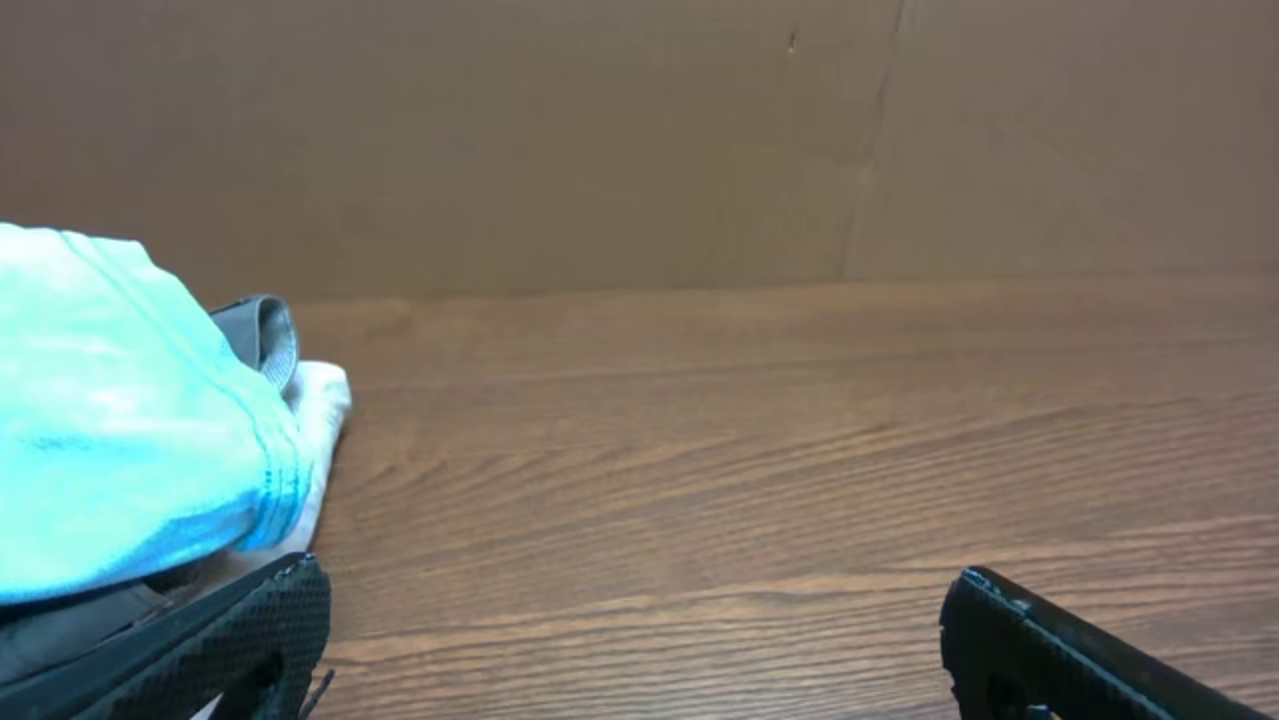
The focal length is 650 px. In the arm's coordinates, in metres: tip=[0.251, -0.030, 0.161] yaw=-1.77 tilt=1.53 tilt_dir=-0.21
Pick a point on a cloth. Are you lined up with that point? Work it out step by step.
Cloth: pixel (156, 461)
Going straight down, the gripper lands: below the image
Gap right in the image ≈ -0.150 m
Gap up in the image ≈ 0.097 m
Image right, in the arm's axes = (cos(yaw), sin(yaw)) = (cos(-1.77), sin(-1.77)) = (-0.198, -0.980)
Image up, in the arm's axes = (-sin(yaw), cos(yaw)) = (0.980, -0.198)
Move = gap right × image right + gap up × image up = -0.150 × (-0.198, -0.980) + 0.097 × (0.980, -0.198) = (0.125, 0.128) m
New position = tip + move = (0.251, -0.030) + (0.125, 0.128) = (0.376, 0.098) m
Length of the move = √(0.125² + 0.128²) = 0.179 m
Lined up (within 0.02 m)? 0.179 ≥ 0.02, so no
